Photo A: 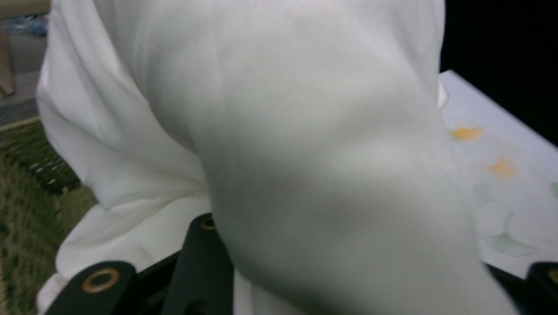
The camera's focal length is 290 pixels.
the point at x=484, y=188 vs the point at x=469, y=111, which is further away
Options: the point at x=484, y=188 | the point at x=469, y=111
the point at x=469, y=111
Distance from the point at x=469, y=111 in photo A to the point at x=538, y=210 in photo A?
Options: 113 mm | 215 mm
215 mm
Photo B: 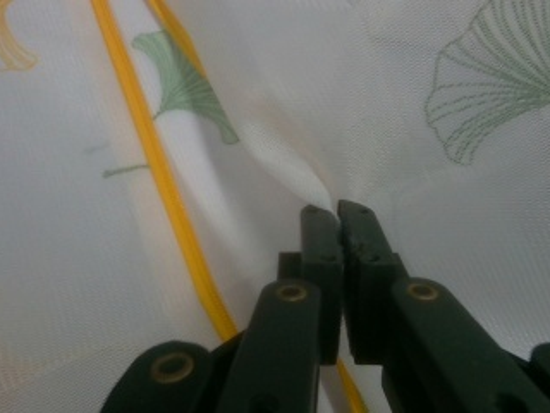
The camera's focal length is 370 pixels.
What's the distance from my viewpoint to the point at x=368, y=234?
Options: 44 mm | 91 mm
91 mm
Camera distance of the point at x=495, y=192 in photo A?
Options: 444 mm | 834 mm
444 mm
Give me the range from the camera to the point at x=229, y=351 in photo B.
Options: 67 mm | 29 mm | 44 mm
67 mm
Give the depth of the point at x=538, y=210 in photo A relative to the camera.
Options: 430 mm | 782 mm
430 mm
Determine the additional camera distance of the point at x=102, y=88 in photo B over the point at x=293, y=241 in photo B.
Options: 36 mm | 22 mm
22 mm
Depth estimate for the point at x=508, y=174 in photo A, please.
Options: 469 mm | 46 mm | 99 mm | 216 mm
469 mm
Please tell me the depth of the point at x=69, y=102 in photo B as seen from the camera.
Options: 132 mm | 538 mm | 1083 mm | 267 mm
132 mm
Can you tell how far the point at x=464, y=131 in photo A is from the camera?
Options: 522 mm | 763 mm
522 mm
